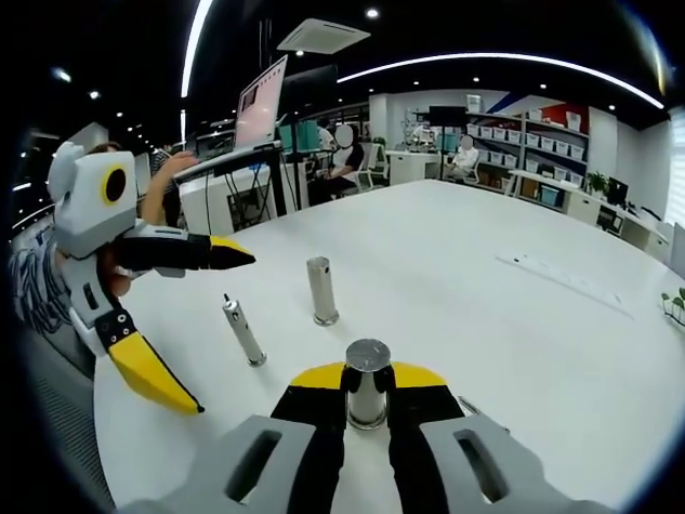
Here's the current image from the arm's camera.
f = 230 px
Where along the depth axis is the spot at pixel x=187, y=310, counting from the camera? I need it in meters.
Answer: 0.239 meters
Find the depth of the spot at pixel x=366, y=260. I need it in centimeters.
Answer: 32.4 centimeters
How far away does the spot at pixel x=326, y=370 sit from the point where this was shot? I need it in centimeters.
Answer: 9.7 centimeters
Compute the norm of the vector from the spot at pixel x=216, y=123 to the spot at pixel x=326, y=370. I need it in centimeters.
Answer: 584.7 centimeters
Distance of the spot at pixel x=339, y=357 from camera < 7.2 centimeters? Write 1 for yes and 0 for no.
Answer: 0
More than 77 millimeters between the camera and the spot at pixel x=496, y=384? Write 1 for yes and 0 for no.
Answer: 1
